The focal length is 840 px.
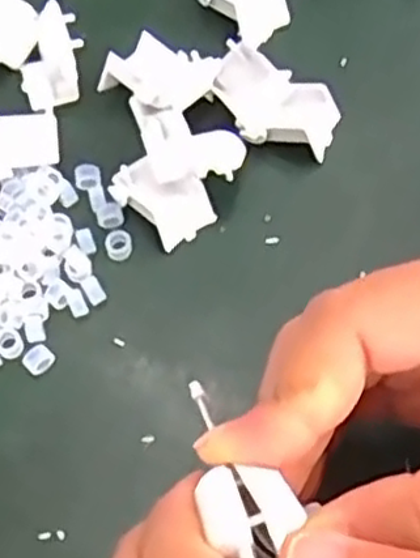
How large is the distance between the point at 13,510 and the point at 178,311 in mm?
82

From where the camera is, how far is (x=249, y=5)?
0.327m

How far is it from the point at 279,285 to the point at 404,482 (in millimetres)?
119

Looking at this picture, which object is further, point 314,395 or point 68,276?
point 68,276

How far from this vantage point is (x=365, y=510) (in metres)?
0.174

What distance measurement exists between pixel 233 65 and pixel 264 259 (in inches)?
2.93

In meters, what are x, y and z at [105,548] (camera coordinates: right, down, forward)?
(-0.031, 0.081, 0.247)

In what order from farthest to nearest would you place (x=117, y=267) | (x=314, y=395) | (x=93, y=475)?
(x=117, y=267)
(x=93, y=475)
(x=314, y=395)

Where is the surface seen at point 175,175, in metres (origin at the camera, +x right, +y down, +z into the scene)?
(-0.012, -0.035, 0.291)

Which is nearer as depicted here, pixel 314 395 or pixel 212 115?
pixel 314 395

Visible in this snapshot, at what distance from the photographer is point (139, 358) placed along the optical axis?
274mm

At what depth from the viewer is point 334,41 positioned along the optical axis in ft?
1.072

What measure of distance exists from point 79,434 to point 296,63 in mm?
164

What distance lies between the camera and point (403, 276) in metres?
0.187

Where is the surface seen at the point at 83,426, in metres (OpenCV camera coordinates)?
(-0.040, 0.047, 0.263)

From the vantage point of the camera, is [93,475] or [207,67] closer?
[93,475]

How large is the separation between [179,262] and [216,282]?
1.4cm

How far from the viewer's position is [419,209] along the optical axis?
0.977ft

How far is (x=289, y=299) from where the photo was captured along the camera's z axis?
283mm

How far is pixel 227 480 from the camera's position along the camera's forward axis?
181 millimetres

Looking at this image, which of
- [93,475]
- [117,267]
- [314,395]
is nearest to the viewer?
[314,395]

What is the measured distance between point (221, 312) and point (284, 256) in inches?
1.18

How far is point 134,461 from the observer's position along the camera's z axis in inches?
10.15
